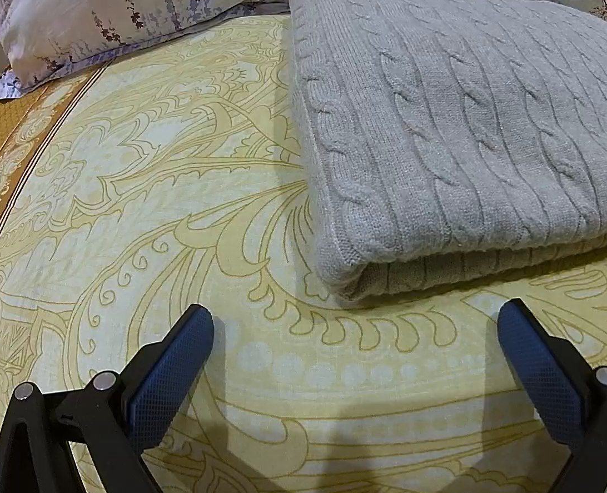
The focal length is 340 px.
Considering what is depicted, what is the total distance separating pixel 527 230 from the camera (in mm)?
95

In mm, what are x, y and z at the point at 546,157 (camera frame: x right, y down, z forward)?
(90, -32, 102)

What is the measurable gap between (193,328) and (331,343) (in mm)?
44

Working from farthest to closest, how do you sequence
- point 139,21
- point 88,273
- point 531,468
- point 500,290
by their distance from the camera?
point 139,21 > point 88,273 > point 500,290 > point 531,468

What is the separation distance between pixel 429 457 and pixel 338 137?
0.348 feet

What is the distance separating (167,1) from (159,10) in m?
0.01

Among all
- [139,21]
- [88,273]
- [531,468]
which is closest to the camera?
[531,468]

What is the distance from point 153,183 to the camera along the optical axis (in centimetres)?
15.4

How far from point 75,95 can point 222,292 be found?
0.28 metres

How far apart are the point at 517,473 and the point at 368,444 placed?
0.159 ft

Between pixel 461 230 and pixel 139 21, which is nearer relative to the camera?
pixel 461 230

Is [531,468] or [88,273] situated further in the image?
[88,273]

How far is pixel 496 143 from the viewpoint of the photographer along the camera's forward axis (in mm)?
106

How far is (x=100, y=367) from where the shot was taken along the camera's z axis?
0.11 meters

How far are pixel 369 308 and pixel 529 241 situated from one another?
0.06 meters

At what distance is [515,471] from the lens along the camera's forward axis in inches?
2.89

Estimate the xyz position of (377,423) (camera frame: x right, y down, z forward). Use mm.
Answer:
(20, 54, 91)

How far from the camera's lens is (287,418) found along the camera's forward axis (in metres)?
0.10

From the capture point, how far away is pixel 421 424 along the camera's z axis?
8.9 cm

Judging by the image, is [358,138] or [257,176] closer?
[358,138]

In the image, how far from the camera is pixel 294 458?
0.09 metres

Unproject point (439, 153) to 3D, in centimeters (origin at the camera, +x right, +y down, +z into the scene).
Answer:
(4.4, -3.0, 10.3)

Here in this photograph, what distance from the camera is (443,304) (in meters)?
0.11
